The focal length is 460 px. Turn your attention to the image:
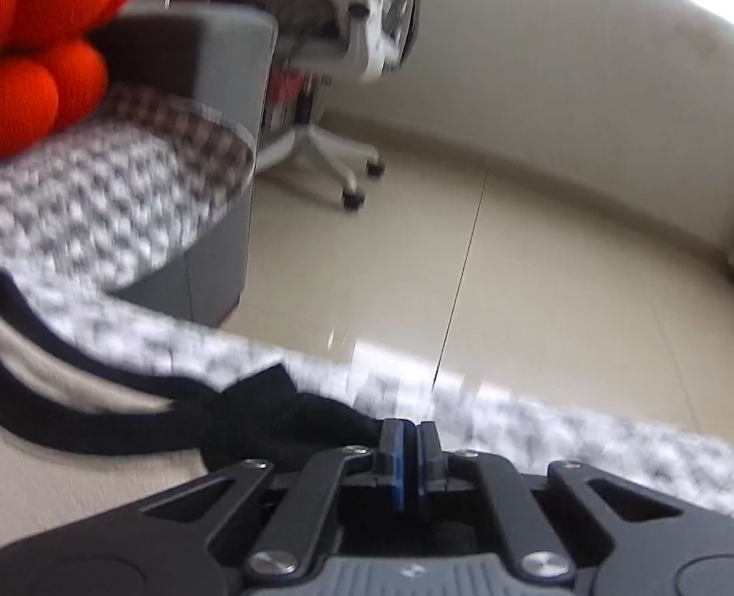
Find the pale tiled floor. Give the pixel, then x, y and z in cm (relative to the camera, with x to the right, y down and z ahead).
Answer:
(593, 309), at (60.5, 2.7, 114.1)

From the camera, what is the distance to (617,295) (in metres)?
1.245

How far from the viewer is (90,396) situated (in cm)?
14.5

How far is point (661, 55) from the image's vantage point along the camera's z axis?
4.753 feet

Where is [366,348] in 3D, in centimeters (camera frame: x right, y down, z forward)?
(-0.2, 9.3, 85.3)

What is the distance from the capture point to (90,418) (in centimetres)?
13.3

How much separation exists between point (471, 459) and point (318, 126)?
81.44 inches

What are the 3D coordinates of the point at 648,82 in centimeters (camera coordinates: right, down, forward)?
(115.1, -92.5, 152.7)

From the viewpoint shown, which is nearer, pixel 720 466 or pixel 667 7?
pixel 720 466

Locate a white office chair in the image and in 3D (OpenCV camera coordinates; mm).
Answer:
(368,28), at (-8, -662, 1006)

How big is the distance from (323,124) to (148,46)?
5.215 feet

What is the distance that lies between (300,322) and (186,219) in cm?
45.3

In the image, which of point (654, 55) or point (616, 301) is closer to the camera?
point (616, 301)

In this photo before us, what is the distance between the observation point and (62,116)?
39.5 cm

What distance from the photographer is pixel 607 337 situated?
104.1 cm

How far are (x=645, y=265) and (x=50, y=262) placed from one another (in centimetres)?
174.8

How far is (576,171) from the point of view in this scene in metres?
1.827

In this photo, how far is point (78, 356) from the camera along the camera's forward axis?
163 millimetres

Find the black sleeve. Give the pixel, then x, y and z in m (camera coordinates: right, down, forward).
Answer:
(281, 409), at (-0.028, 0.035, 0.145)

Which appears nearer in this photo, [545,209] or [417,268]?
[417,268]
